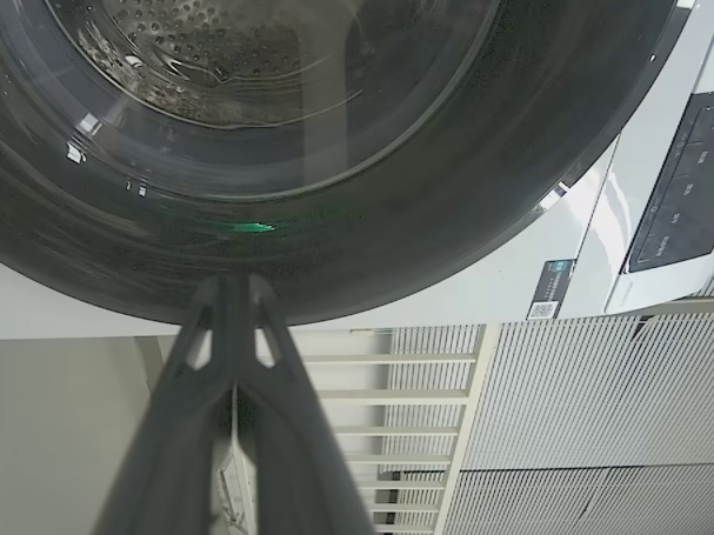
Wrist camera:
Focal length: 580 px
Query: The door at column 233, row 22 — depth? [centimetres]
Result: 37.4 centimetres
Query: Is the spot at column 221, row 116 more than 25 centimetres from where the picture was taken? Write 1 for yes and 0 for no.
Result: 1
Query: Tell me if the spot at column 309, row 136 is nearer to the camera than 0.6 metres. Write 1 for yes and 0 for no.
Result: 1
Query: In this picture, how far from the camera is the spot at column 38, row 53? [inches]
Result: 13.6 inches
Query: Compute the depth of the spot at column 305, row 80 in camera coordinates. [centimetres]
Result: 39.8 centimetres
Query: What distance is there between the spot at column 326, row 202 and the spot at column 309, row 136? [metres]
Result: 0.050 metres
